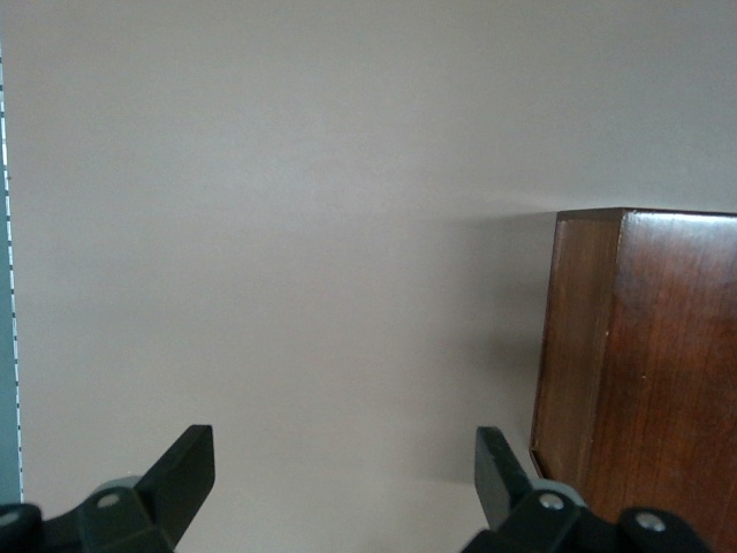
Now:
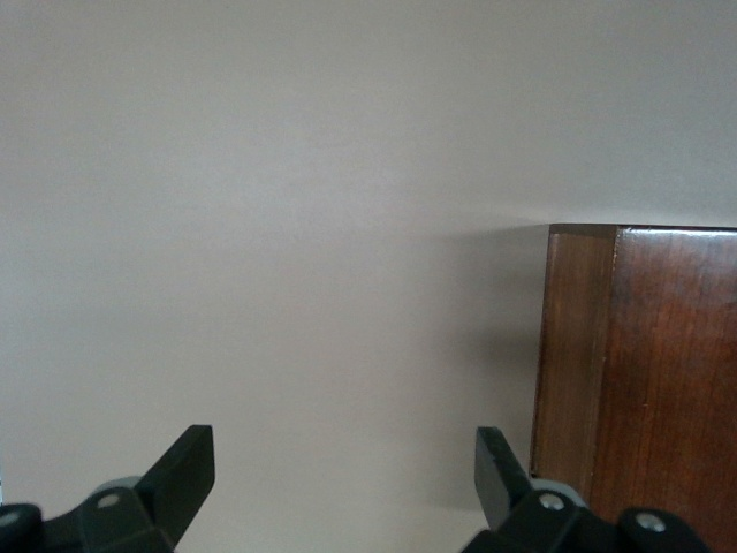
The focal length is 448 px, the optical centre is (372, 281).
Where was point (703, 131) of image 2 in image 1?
[706, 126]
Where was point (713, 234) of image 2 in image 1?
[712, 219]
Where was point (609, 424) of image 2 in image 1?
[610, 394]
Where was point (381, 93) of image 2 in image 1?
[399, 82]
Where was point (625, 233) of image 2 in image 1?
[630, 216]
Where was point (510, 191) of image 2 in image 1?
[520, 179]
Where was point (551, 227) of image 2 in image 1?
[558, 214]
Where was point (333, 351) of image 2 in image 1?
[345, 329]
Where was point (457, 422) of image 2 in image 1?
[463, 399]
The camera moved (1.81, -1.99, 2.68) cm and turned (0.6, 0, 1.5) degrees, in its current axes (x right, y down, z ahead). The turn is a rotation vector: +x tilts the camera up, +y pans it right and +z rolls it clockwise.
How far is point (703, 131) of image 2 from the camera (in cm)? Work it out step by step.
Match in image 1: (706, 126)
Lens distortion: small
Without the rotation = (706, 126) rotated by (-0.6, 0, -1.5) degrees = (701, 123)
Parallax in y = 123 − 131 = -8 px, too small to triangulate
Depth by eye ≈ 53.5 cm
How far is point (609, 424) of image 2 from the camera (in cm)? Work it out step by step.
Match in image 1: (610, 394)
Lens distortion: small
Without the rotation = (610, 394) rotated by (-0.6, 0, -1.5) degrees = (614, 393)
Parallax in y = 393 − 424 = -31 px
Pixels from centre = 393 − 281 = 112 px
Depth = (focal length × move down − pixels from centre × move ahead) / parallax = (448 × (-1.99) − 112 × 2.68) / (-31) = (-891.52 − 300.16) / (-31) = -1191.68 / (-31) = 38.4 cm
